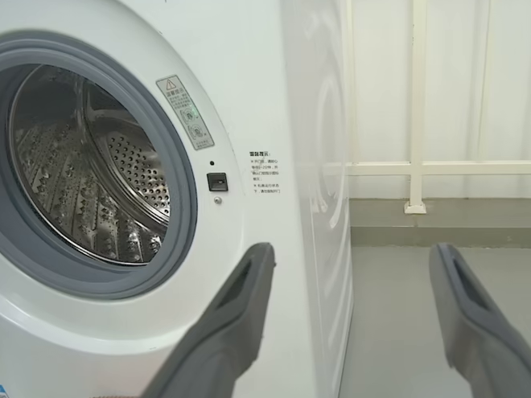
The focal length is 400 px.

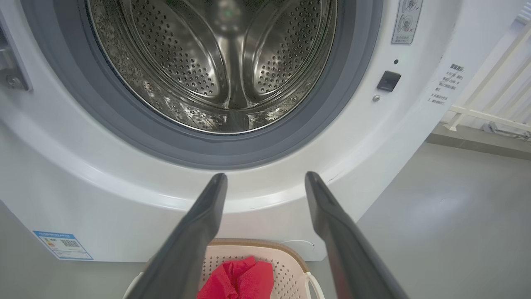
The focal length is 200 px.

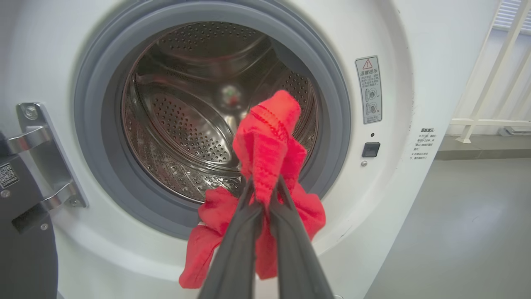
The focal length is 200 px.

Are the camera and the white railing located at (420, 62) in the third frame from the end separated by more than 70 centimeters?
yep
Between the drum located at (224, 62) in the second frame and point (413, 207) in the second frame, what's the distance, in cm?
84.7 centimeters
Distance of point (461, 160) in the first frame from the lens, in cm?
118.6 centimeters
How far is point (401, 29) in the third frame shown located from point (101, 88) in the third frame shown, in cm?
30.9 centimeters
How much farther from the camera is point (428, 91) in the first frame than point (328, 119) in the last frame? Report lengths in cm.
89.0 centimeters
